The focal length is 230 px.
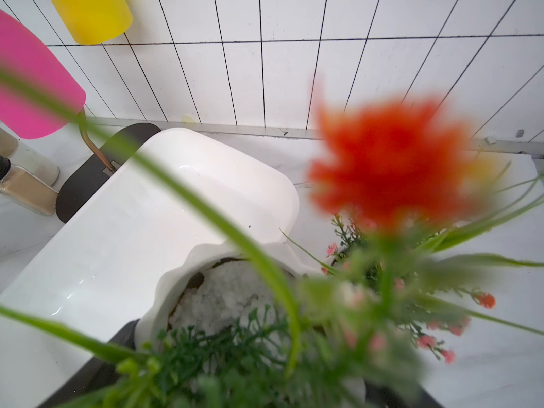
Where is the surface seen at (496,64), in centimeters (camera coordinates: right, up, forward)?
(27.4, 16.1, 32.1)

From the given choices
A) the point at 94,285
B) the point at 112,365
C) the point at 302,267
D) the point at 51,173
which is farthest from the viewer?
the point at 51,173

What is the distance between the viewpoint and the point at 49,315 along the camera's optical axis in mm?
269

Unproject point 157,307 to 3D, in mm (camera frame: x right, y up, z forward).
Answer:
(-43, -36, 81)

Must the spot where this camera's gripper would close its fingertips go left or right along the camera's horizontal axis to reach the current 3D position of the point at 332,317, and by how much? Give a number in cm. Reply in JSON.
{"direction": "right", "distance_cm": 3.0}

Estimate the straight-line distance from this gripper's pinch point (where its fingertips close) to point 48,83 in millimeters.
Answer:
281

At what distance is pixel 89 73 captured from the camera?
38.9cm

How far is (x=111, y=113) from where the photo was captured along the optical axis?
461 mm

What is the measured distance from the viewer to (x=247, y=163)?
0.309 meters

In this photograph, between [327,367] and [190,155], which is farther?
[190,155]

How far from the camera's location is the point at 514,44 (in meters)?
0.301

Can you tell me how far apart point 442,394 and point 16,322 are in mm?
477

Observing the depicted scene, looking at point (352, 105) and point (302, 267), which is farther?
point (352, 105)

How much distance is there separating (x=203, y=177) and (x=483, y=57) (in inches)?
15.65

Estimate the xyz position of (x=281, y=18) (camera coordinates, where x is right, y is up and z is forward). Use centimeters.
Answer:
(1.0, 22.1, 29.6)

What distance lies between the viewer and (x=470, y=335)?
27.8 cm

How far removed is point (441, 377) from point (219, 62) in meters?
0.463

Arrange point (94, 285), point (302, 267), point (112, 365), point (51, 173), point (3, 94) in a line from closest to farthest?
point (112, 365) < point (302, 267) < point (3, 94) < point (94, 285) < point (51, 173)

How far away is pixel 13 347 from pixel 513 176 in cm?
67.7

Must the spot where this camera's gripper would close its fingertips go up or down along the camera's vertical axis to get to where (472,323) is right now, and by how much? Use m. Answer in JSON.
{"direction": "down", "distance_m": 0.073}

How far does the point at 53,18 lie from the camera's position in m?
0.320

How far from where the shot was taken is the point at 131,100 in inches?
16.89

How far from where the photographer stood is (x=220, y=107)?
42.0 centimetres

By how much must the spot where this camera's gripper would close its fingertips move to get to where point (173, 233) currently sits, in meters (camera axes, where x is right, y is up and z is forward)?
(-0.139, 0.009, 0.237)

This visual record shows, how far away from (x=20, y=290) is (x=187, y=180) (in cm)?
24.6

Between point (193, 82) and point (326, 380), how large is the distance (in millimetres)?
430
